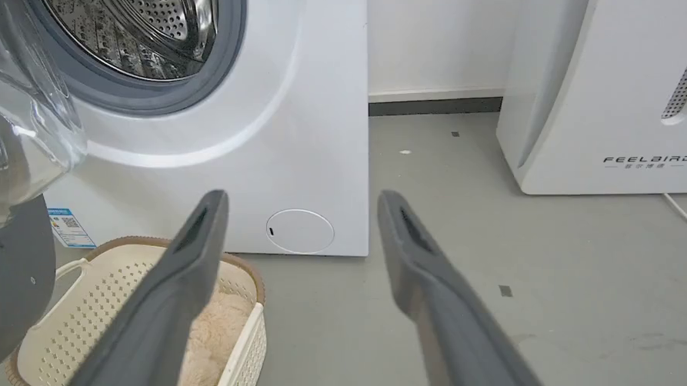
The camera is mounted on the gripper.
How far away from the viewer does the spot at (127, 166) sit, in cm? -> 54.5 centimeters
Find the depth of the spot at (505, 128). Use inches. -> 33.2 inches
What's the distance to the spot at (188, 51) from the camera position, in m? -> 0.809 meters
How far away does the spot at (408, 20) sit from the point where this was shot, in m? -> 0.881 meters
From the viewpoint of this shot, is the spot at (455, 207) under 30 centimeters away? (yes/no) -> no
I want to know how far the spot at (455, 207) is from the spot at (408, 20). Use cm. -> 44.0 centimeters
